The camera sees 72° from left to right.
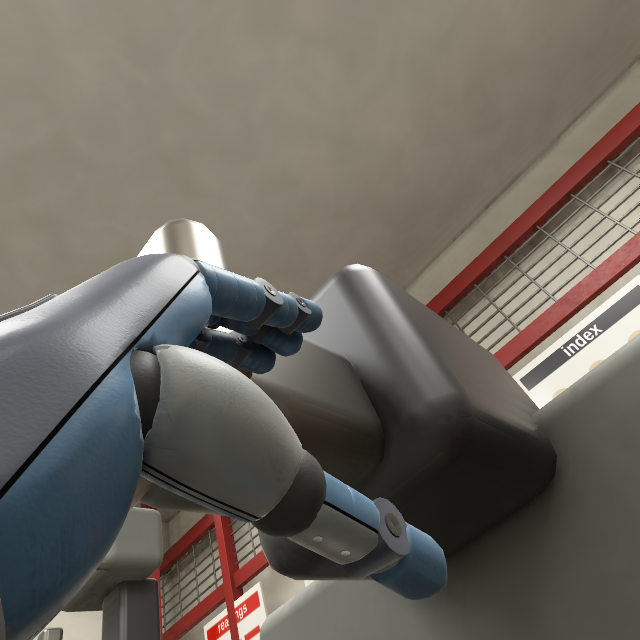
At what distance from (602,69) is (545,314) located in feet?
6.23

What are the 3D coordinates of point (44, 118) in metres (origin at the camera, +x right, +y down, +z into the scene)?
(-1.437, -1.051, 2.299)

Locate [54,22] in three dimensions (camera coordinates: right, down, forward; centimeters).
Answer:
(-124.9, -139.9, 207.3)

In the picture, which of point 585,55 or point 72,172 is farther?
point 585,55

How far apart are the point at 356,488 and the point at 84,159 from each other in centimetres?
271.7

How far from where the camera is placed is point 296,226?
3.18m

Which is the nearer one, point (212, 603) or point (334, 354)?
point (334, 354)

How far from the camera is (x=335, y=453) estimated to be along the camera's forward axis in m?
0.33

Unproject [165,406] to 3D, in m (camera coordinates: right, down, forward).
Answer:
(-0.026, 0.015, 0.075)

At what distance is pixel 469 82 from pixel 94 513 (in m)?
3.40

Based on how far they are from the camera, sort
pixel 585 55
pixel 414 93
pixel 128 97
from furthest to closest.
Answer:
pixel 585 55 → pixel 414 93 → pixel 128 97

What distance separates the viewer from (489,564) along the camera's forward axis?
473 millimetres

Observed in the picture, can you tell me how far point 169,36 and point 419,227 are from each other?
214.7 cm

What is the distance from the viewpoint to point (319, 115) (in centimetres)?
272.9

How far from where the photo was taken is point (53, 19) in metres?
2.07

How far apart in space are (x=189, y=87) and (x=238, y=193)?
673 mm

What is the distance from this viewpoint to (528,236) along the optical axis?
3093mm

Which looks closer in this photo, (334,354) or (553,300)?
(334,354)

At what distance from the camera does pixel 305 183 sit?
2.99m

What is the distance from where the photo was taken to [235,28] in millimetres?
2309

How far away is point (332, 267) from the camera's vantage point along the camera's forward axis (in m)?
3.52

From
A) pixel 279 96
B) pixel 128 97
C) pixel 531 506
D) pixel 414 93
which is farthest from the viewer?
pixel 414 93

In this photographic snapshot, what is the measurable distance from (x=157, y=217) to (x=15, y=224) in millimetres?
787
